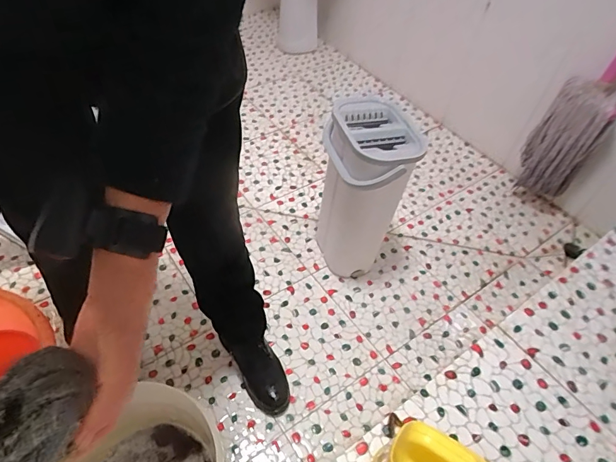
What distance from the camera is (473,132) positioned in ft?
5.10

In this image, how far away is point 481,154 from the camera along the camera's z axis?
1.53 meters

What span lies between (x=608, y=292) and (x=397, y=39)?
3.840 feet

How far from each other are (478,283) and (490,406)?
0.52 m

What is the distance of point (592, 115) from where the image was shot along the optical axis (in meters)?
1.06

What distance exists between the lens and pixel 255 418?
88.9 cm

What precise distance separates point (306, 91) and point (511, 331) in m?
1.25

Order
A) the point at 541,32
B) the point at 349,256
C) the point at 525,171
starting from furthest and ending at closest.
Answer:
1. the point at 525,171
2. the point at 541,32
3. the point at 349,256

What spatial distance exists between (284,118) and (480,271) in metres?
0.90

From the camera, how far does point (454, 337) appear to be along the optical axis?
1082mm

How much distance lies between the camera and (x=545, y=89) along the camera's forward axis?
1.21 meters

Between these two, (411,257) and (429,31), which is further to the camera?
(429,31)

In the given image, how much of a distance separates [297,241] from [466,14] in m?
0.92

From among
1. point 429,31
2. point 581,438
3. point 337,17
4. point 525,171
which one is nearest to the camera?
point 581,438

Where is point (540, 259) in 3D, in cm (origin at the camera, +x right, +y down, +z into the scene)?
(70.6, 8.8, 128.1)

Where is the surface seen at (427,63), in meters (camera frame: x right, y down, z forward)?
(0.474, -0.669, 1.679)

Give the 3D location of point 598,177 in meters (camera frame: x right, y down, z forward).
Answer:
(0.861, -0.158, 1.256)

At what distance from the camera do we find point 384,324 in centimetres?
107.4

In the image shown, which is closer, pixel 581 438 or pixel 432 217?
pixel 581 438

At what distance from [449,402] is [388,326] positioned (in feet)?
1.11

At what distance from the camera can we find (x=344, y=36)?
5.949 feet

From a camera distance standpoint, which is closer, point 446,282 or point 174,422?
point 174,422

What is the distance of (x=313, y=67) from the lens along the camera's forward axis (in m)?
1.85
